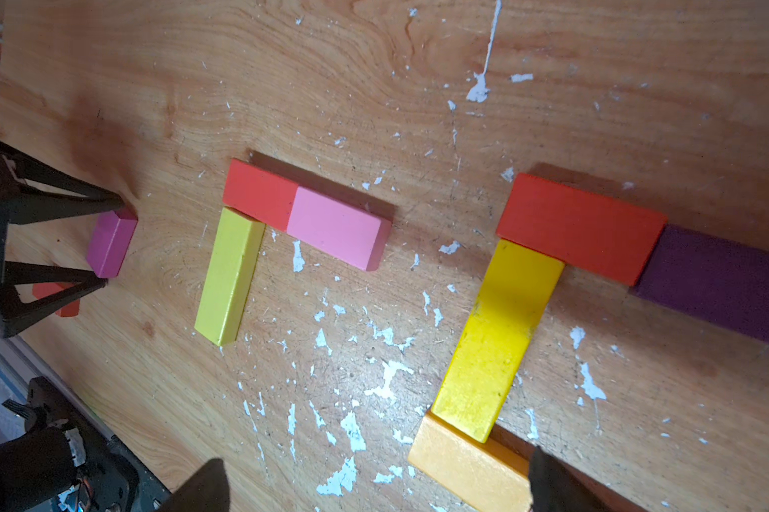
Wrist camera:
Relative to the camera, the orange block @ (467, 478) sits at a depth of 168 millimetres.
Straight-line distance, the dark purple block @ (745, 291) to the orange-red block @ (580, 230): 58 millimetres.
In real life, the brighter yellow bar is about 89 millimetres long.
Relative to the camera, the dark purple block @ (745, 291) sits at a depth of 123 millimetres.
